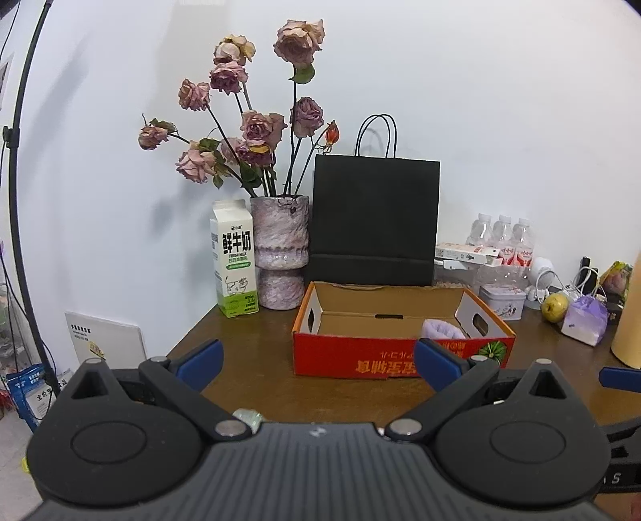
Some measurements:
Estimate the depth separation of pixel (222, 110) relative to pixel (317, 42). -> Looks like 0.300 metres.
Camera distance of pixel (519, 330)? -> It's 0.516 metres away.
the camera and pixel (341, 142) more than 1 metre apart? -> no
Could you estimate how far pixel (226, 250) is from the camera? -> Around 0.551 metres.
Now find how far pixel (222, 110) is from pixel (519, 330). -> Close to 0.845 metres.
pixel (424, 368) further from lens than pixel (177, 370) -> yes
